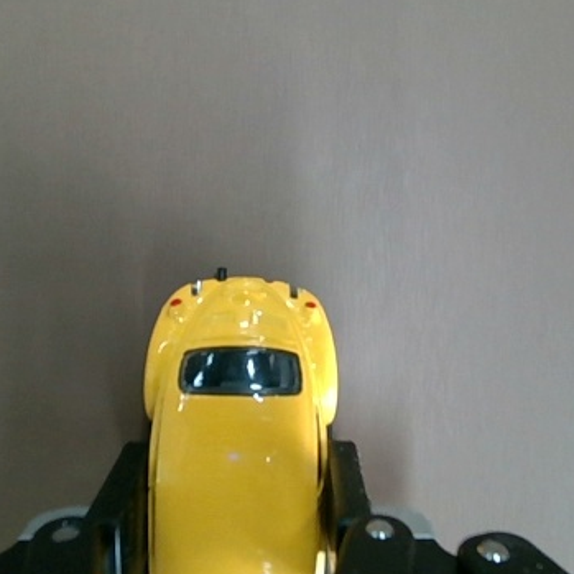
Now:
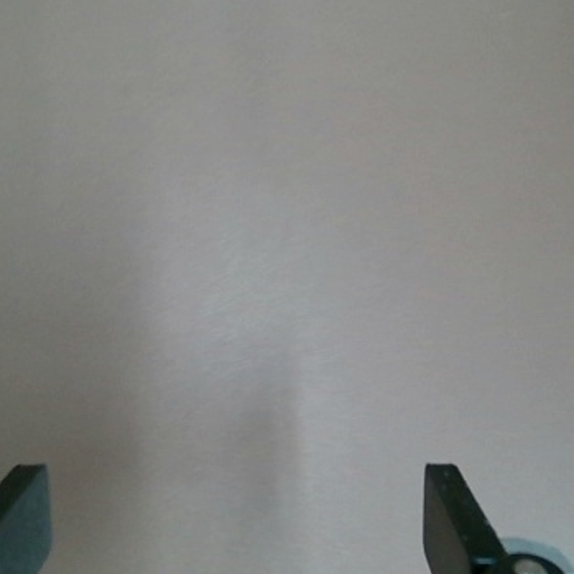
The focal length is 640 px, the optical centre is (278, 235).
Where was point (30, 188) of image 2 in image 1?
out of view
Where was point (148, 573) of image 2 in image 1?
[557, 387]
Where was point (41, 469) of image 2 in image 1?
on the gripper
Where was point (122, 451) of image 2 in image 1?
[518, 221]
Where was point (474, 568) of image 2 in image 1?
on the gripper
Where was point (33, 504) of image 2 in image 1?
on the gripper
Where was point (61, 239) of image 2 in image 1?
out of view
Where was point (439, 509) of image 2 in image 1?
on the gripper
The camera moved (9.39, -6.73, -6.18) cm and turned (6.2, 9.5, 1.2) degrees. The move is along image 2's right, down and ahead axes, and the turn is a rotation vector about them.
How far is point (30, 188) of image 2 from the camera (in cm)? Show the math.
Same point in image 1: out of view, so can't triangulate
Estimated depth ≈ 25.0 cm
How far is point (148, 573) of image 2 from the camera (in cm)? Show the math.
Same point in image 1: (557, 387)
Lens distortion: small
Without the rotation = (557, 387) rotated by (-6.2, -9.5, -1.2) degrees = (448, 447)
Disparity in x = 448 - 148 = 300 px
Pixels from centre = 448 - 278 = 170 px
Depth = (focal length × move right - pixels from centre × move ahead) / disparity = (640 × 9.39 - 170 × (-6.18)) / 300 = (6009.6 - (-1050.6)) / 300 = 7060.2 / 300 = 23.5 cm
